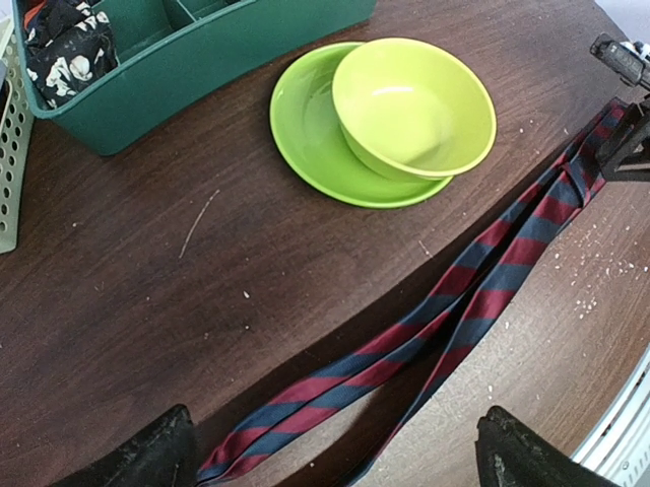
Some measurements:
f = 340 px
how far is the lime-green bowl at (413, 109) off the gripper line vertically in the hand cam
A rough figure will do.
88 millimetres up.

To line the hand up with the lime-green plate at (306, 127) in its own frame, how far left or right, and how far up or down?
24 millimetres left, 73 millimetres up.

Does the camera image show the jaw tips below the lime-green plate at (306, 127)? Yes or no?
Yes.

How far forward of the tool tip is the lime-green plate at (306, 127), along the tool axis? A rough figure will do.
Around 195 millimetres.

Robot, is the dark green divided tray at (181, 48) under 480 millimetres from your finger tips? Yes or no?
Yes.

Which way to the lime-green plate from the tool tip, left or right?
Left.

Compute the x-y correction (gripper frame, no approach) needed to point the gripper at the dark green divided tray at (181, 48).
99 millimetres left, 133 millimetres up.

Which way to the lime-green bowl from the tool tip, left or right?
Right.

